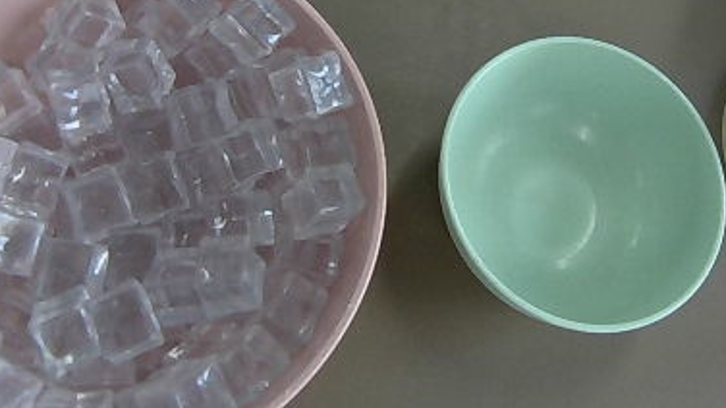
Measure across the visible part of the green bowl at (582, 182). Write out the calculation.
Actual size: about 13.1 cm
Edges: (583, 39), (583, 329)
Size in the image = 329 - 39 = 290 px
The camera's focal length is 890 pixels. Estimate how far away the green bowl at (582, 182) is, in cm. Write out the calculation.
Depth = focal length * actual size / size in the image = 890 * 13.1 / 290 = 40.2 cm
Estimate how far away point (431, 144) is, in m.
0.443
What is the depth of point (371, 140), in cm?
33.5
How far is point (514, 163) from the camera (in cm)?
43.3
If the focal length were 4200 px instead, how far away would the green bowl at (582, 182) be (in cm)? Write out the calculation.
Depth = focal length * actual size / size in the image = 4200 * 13.1 / 290 = 189.7 cm
